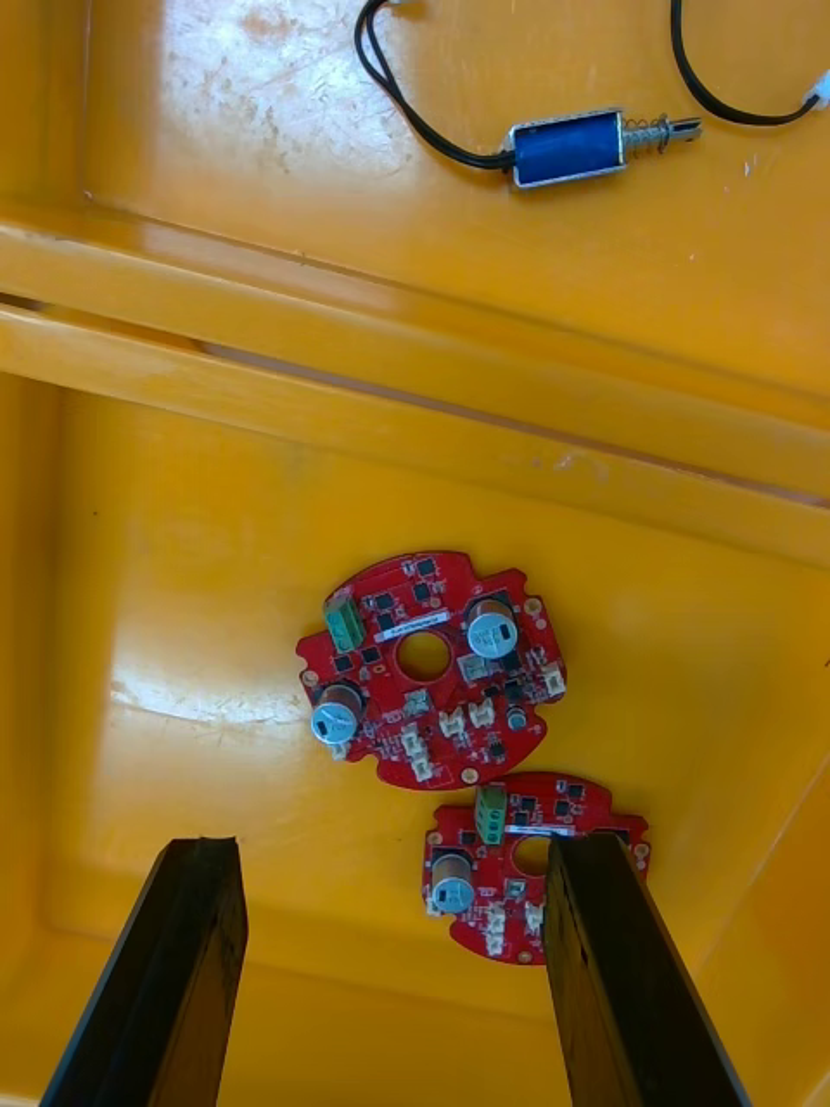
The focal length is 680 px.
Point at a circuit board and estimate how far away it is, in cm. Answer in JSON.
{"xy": [500, 651], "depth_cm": 22.2}
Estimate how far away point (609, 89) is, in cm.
18.3
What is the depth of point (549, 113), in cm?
18.6
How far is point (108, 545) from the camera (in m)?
0.24
